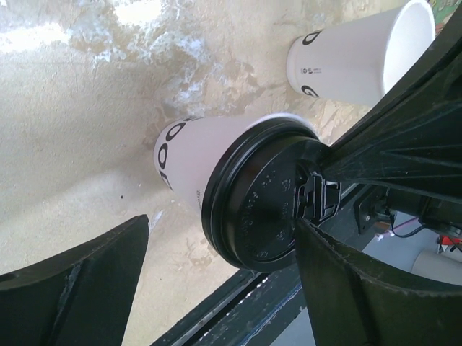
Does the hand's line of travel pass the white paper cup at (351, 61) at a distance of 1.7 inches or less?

no

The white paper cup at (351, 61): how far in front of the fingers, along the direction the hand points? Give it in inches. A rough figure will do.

6 inches from the fingertips.

